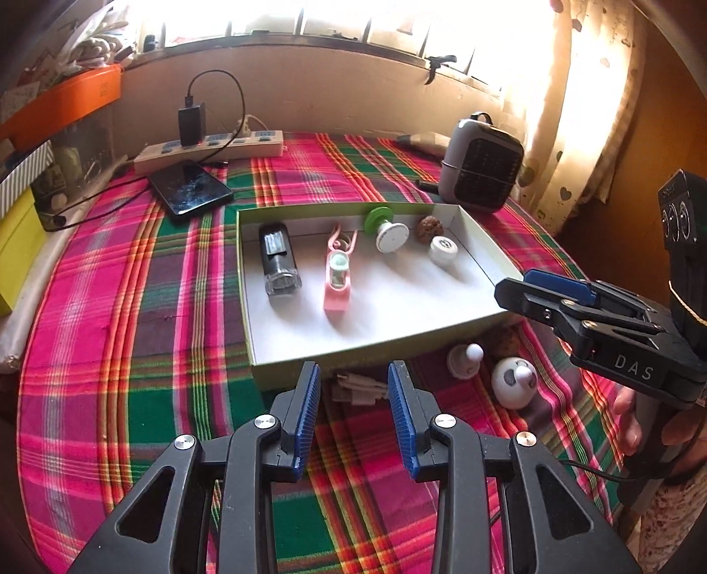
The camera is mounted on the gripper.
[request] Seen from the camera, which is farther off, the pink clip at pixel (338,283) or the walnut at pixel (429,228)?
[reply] walnut
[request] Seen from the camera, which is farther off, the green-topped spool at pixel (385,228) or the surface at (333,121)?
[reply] surface at (333,121)
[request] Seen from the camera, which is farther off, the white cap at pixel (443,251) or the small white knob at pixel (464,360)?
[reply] white cap
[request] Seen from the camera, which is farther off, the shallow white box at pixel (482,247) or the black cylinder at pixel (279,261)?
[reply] shallow white box
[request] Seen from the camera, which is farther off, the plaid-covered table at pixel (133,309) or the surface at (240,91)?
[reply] surface at (240,91)
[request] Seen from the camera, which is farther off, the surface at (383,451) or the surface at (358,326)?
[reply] surface at (358,326)
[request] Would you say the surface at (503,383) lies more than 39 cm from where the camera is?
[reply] No.
